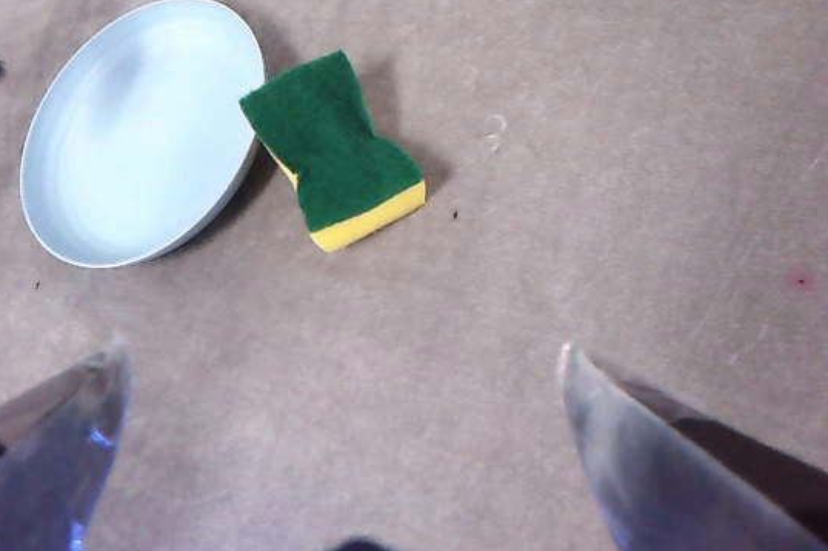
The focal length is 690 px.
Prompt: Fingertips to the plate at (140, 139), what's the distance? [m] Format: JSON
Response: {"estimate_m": 0.400}

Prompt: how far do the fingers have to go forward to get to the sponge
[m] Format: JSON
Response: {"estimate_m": 0.248}

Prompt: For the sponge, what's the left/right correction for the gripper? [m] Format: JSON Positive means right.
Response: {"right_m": 0.003}

